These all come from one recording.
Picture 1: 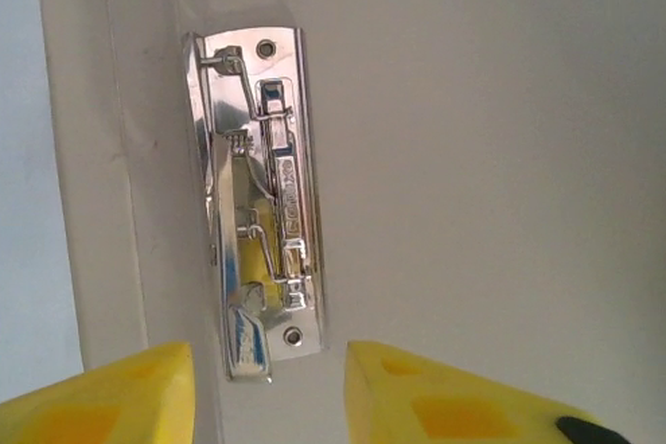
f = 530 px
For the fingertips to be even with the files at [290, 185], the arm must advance 3 inches.
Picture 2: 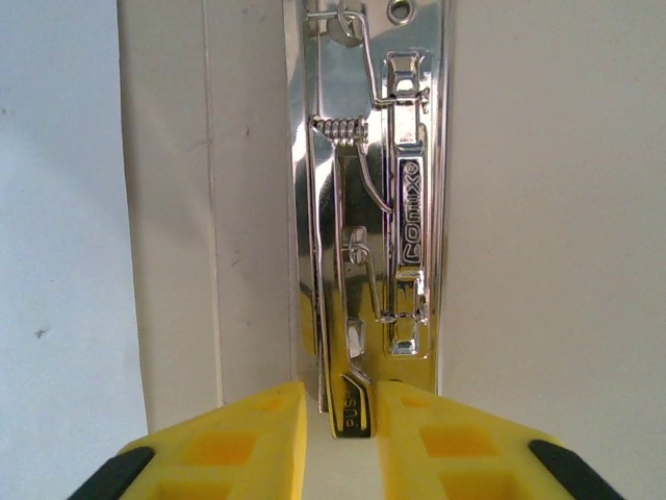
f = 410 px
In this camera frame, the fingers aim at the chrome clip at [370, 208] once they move up.
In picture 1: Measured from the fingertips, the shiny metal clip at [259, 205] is 3 inches away.
